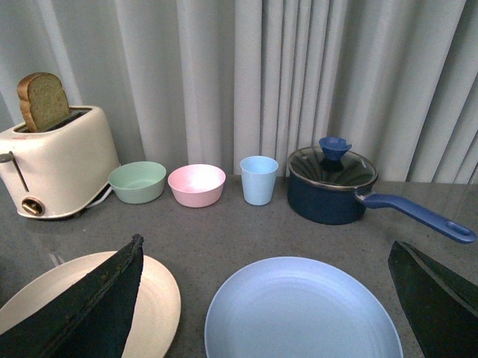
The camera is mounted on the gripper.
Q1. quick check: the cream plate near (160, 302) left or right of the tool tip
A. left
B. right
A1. A.

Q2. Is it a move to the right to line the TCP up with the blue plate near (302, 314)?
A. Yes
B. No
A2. A.

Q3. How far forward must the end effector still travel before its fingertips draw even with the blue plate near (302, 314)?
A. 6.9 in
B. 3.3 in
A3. A.

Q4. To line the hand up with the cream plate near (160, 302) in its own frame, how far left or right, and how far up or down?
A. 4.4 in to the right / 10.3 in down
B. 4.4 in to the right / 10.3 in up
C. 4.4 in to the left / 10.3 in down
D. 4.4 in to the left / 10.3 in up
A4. C.

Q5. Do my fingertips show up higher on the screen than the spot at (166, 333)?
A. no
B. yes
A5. B.

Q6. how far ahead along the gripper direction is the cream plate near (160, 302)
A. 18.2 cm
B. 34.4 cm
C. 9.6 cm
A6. A.

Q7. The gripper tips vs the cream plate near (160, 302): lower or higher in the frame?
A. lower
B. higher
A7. B.

